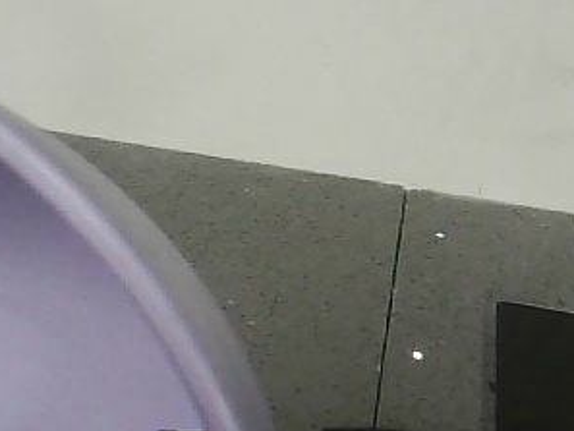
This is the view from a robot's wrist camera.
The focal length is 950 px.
Q: What depth would a depth sensor at the camera report for point x=377, y=55 in centimeters?
A: 60.2 cm
Q: Camera distance of point x=107, y=314 in centimeters?
A: 14.6 cm
Q: How far back from the lens is point x=470, y=348 in centimeters?
A: 53.7 cm
Q: Distance of point x=277, y=37 from the lens in centimeters?
A: 60.6 cm
Q: How far off is point x=507, y=288 from whoever took this picture in centimeters?
A: 58.1 cm
Q: 90 cm — is point x=402, y=35 closer than that to the camera? Write 1 for yes and 0 for no.
A: 1
